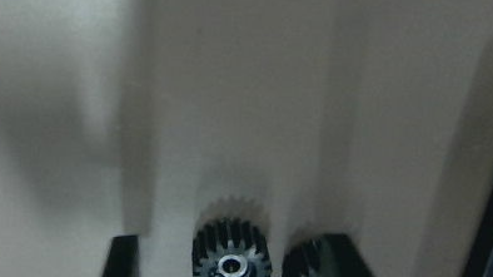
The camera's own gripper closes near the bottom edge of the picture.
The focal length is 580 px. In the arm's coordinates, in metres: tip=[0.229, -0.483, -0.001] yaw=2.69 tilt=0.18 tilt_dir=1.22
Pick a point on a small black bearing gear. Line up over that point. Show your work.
Small black bearing gear: pixel (229, 247)
Where the gripper would land: (229, 265)
Offset right in the image ≈ 0.000 m
Offset up in the image ≈ 0.008 m
Image right, in the arm's axes = (cos(yaw), sin(yaw)) = (cos(2.69), sin(2.69)) = (-0.900, 0.436)
Image up, in the arm's axes = (-sin(yaw), cos(yaw)) = (-0.436, -0.900)
Move = offset right × image right + offset up × image up = 0.000 × (-0.900, 0.436) + 0.008 × (-0.436, -0.900) = (-0.003, -0.007) m
Goal = tip + move = (0.229, -0.483) + (-0.003, -0.007) = (0.226, -0.490) m
Length of the move = √((-0.003)² + (-0.007)²) = 0.008 m
Lined up before the move (within 0.02 m)? 0.008 < 0.02, so yes
